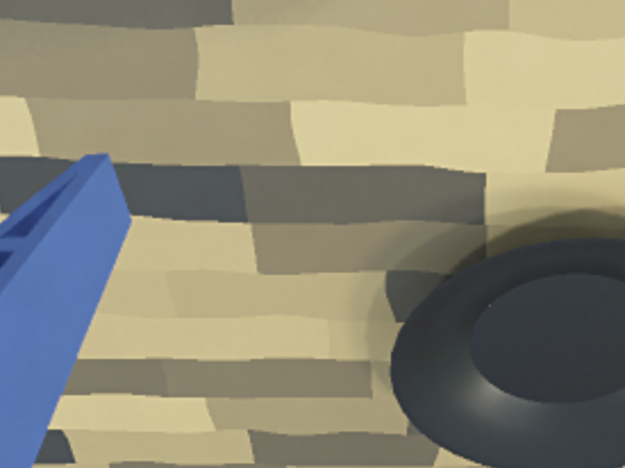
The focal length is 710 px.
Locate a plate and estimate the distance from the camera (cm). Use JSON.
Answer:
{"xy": [573, 355], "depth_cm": 29.2}

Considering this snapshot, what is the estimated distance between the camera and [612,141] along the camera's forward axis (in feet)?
0.732

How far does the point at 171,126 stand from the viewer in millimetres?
245

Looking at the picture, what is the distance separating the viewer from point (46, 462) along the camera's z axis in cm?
39.4

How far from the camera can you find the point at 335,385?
329mm

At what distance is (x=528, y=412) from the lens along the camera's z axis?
316mm
